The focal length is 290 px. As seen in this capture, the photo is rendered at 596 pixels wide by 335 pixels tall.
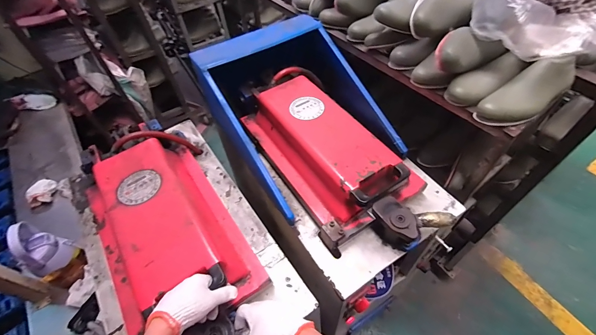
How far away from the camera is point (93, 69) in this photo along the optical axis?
1487 millimetres

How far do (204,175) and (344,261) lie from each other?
18.08 inches

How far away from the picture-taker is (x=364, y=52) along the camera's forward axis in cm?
84.5

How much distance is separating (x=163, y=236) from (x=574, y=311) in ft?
7.280

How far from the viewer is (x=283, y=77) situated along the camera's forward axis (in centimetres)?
90.8

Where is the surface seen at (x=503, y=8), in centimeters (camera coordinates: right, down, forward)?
(43.3, -33.4, 62.0)

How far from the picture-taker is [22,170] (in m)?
1.139

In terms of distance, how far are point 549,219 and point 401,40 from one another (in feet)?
5.520

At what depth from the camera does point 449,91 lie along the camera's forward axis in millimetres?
677

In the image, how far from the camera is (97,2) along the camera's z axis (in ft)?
5.101

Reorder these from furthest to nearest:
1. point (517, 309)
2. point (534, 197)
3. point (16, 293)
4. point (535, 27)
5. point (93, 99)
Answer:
point (534, 197)
point (93, 99)
point (517, 309)
point (16, 293)
point (535, 27)

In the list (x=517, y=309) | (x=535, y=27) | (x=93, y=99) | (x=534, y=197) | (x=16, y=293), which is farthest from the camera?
(x=534, y=197)

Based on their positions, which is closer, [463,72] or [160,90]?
[463,72]

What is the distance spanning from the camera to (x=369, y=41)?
814 millimetres

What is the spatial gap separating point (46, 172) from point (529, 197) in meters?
2.486

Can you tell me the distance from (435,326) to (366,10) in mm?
1406

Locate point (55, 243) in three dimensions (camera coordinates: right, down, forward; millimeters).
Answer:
(-636, 200, 783)

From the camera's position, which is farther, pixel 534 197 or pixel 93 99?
pixel 534 197

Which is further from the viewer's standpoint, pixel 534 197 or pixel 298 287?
pixel 534 197

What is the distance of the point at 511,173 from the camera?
100.7 cm

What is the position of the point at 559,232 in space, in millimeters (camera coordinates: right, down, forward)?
(1561, 392, 1717)

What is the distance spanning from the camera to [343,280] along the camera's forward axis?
0.656 m

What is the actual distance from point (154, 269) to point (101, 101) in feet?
4.302
